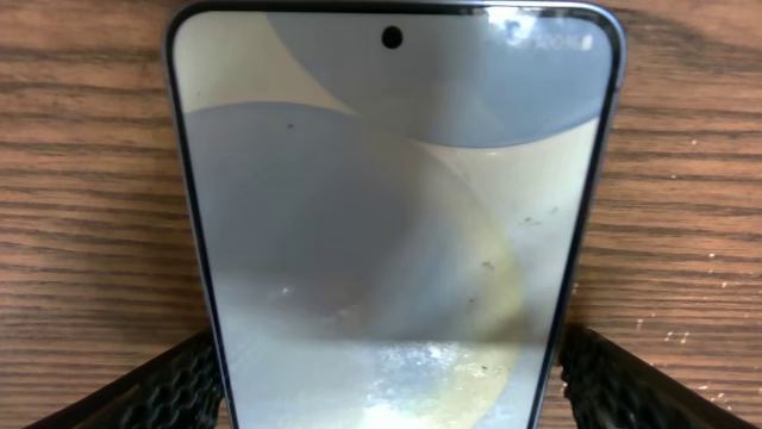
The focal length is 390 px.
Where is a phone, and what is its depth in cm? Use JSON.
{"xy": [393, 125], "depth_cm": 6.9}
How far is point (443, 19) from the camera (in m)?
0.063
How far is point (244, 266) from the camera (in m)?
0.080
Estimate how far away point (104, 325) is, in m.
0.094
